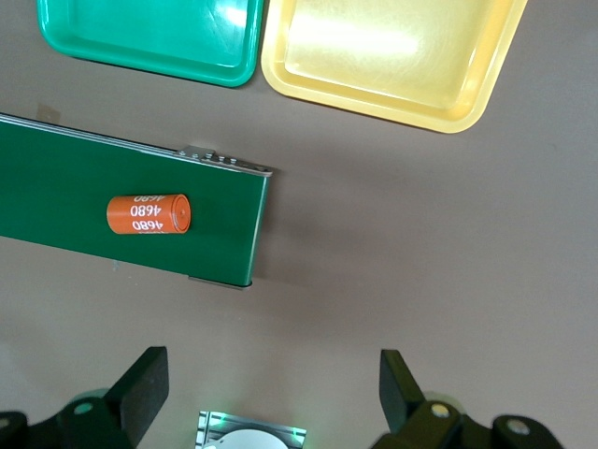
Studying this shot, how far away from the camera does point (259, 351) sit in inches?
23.44

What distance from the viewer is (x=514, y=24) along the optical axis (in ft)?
1.267

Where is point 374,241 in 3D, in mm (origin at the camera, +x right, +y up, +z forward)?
(103, -22, 513)

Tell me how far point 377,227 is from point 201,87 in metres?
0.296

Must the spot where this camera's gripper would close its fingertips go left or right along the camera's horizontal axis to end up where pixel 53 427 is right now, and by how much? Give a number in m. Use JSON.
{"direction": "left", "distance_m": 0.059}

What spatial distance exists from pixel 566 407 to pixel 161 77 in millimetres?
806

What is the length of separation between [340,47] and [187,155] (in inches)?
8.71

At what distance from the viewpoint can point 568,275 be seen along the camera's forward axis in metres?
0.516

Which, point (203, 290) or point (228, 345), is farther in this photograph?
point (228, 345)

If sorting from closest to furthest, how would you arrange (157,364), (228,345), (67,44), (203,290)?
(157,364) < (67,44) < (203,290) < (228,345)

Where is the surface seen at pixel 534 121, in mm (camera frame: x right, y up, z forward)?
(289, 130, 443)

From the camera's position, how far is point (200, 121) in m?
0.466

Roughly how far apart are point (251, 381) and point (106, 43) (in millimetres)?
544

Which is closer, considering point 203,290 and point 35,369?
point 203,290

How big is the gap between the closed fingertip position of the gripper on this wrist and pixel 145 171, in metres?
0.333

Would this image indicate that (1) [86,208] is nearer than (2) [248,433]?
Yes

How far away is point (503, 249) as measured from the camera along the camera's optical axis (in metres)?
0.507

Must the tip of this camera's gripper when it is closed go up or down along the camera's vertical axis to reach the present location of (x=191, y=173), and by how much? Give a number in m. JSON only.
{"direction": "up", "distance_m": 0.121}

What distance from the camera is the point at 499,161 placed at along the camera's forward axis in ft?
1.519

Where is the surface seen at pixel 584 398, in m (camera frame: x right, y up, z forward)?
(0.468, -0.284, 0.594)

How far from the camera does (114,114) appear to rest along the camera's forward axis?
0.468 m

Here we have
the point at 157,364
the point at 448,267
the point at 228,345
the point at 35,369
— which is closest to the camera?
the point at 157,364

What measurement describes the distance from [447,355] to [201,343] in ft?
1.315

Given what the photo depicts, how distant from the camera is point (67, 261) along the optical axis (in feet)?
1.811

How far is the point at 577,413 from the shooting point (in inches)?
23.90

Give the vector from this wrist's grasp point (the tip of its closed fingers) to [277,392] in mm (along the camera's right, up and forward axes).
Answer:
(-32, -229, 463)

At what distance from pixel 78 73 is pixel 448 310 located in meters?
0.605
